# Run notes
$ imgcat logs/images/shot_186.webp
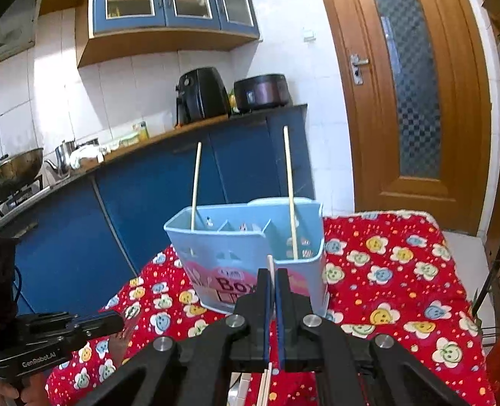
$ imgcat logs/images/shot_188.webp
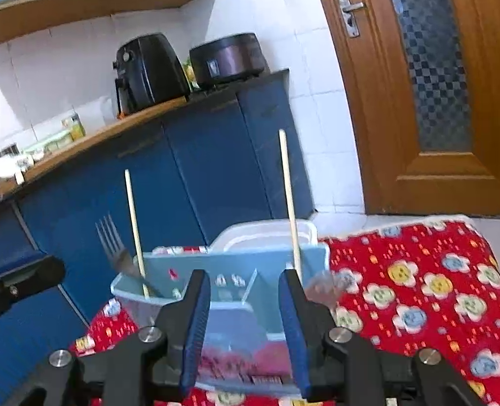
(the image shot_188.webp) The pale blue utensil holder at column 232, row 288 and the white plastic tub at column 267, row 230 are 5.5 inches apart.
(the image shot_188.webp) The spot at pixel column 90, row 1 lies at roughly 33.9 inches from the camera.
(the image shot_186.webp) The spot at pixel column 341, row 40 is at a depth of 40.2 inches.
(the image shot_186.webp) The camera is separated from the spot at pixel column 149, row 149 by 27.4 inches.
